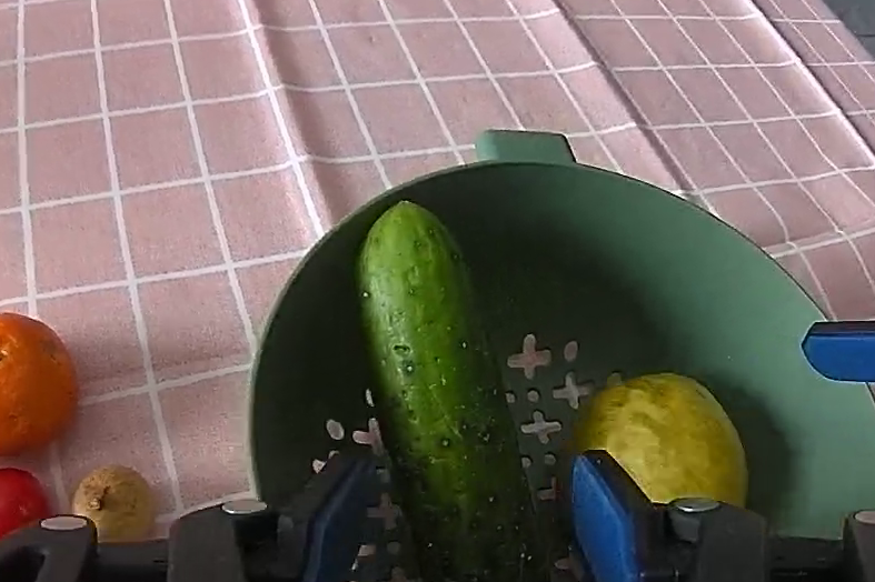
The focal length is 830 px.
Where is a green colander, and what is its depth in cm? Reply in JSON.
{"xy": [699, 256], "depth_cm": 27.7}
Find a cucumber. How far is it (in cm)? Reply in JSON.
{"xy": [449, 454], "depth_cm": 21.8}
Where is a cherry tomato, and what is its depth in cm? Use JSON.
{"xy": [3, 505], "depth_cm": 21.1}
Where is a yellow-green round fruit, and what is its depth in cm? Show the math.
Pixel: (666, 439)
Endpoints: (573, 434), (740, 441)
Apparent size = √((740 − 573)² + (441 − 434)²) = 167 px
Real size ≈ 5.3 cm
Depth = focal length × real size ÷ apparent size = 830 × 5.3 ÷ 167 = 26.3 cm
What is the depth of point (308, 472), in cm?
22.2
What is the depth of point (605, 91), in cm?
42.4
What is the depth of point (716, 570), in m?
0.085
